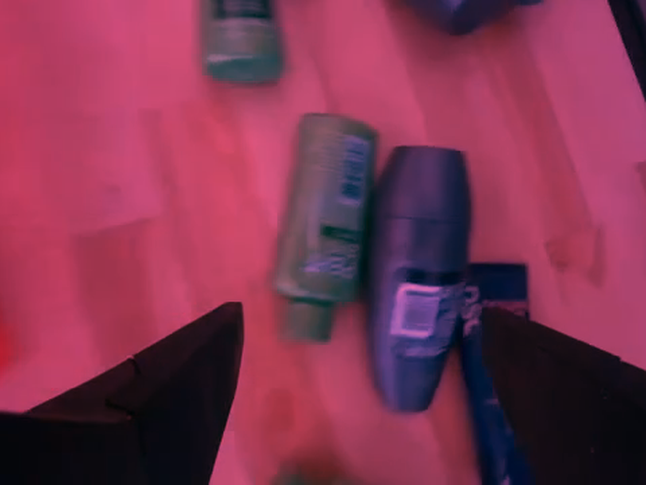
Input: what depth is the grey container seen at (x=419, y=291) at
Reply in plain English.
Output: The scene depth at the grey container seen at (x=419, y=291) is 19.5 cm.
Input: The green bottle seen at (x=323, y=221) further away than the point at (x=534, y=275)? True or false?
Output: False
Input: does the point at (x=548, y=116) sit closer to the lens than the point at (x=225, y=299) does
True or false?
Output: False
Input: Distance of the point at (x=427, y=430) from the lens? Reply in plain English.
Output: The depth of the point at (x=427, y=430) is 21.9 cm.
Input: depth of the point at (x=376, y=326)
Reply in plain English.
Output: In this image, the depth of the point at (x=376, y=326) is roughly 20.1 cm.
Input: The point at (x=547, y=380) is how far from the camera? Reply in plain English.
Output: From where the picture was taken, the point at (x=547, y=380) is about 8.0 cm away.
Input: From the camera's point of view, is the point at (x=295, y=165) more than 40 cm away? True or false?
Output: False
